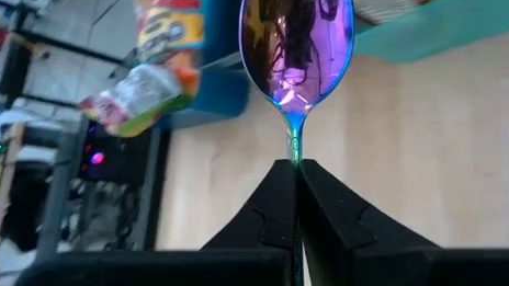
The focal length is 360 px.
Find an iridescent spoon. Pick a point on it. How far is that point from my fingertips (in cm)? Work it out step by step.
Where the fingertips would meet: at (291, 172), depth: about 11.0 cm
Iridescent spoon: at (295, 39), depth: about 10.0 cm
Forward = object depth - fingertip depth = 10.0 - 11.0 = -1.0 cm
Right of the fingertips: about 0.0 cm
Down from the fingertips: about -3.9 cm
Total distance = sqrt(forward^2 + right^2 + down^2) = sqrt((-1.0)^2 + 0.0^2 + (-3.9)^2) = 4.0 cm
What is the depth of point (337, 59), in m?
0.100
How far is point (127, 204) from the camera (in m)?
2.669
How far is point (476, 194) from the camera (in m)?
0.200
